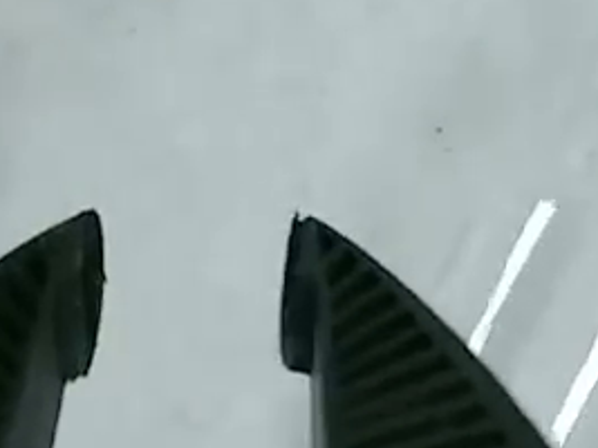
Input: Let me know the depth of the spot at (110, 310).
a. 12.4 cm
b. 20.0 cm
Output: b. 20.0 cm
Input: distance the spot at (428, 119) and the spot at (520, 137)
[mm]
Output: 18 mm.
